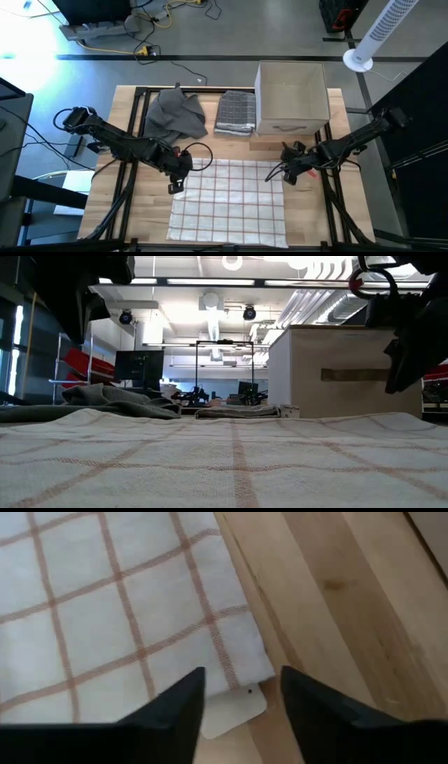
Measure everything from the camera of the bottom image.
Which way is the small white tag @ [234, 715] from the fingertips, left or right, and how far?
Left by 0.003 m.
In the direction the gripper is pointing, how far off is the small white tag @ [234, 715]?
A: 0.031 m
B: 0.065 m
A
